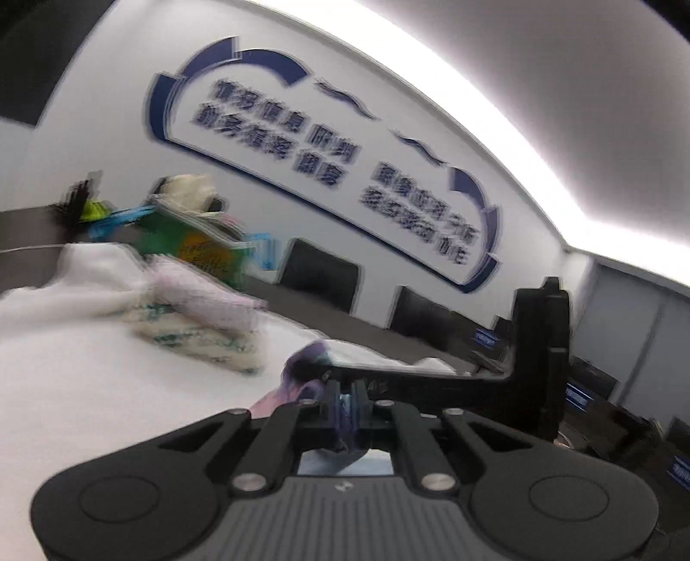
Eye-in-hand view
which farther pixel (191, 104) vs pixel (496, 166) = pixel (496, 166)
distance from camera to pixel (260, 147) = 2.3m
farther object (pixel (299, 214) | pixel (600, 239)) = pixel (600, 239)
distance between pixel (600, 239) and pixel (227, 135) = 4.5m
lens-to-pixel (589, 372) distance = 2.0m
